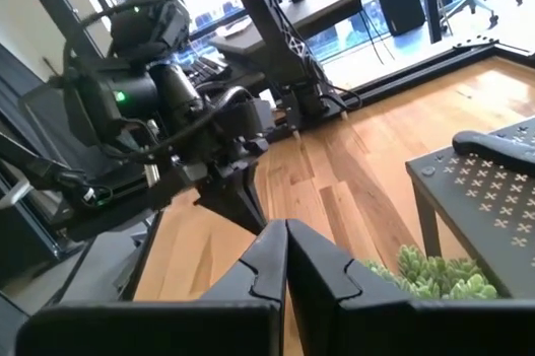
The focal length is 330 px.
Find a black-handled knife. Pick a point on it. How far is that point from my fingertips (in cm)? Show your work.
Where the fingertips would meet: at (290, 229), depth ≈ 10.9 cm
Black-handled knife: at (532, 161), depth ≈ 21.2 cm
Ahead = object depth - fingertip depth = 21.2 - 10.9 = 10.3 cm
Right of the fingertips ≈ 16.8 cm
Down from the fingertips ≈ -2.6 cm
Distance = sqrt(ahead^2 + right^2 + down^2) = sqrt(10.3^2 + 16.8^2 + (-2.6)^2) = 19.9 cm
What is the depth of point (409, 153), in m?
0.508
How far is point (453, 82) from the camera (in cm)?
62.2
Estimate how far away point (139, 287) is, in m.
0.515
